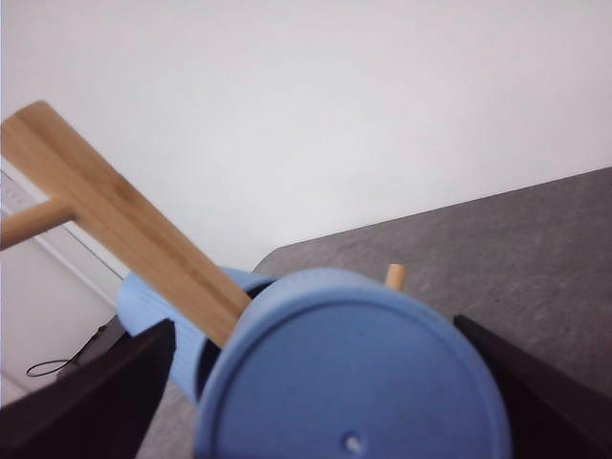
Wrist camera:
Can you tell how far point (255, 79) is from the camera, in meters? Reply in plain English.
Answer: Looking through the camera, point (255, 79) is about 0.66 m away.
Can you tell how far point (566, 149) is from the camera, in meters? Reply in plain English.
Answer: Looking through the camera, point (566, 149) is about 0.48 m away.
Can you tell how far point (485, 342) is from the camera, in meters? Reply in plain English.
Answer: Looking through the camera, point (485, 342) is about 0.11 m away.
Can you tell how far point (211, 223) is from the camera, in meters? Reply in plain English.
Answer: Looking through the camera, point (211, 223) is about 1.01 m away.
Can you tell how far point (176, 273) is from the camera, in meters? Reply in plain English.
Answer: Looking through the camera, point (176, 273) is about 0.17 m away.
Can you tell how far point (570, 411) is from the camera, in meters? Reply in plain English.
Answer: Looking through the camera, point (570, 411) is about 0.08 m away.
